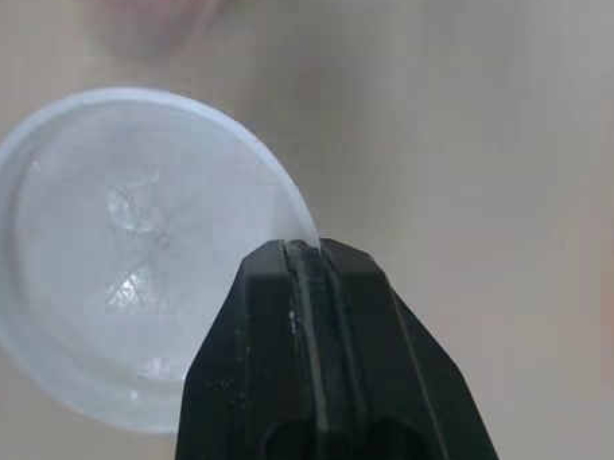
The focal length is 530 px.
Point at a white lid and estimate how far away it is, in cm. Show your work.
Position in the image: (123, 206)
Opposite edges: (23, 370), (222, 114)
Apparent span = sqrt((222 - 23)**2 + (370 - 114)**2) = 324 px
True span ~ 6.8 cm
Depth = focal length * true span / apparent span = 530 * 6.8 / 324 = 11.1 cm
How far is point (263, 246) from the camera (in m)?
0.09
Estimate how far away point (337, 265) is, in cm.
7.7
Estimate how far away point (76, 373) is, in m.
0.11
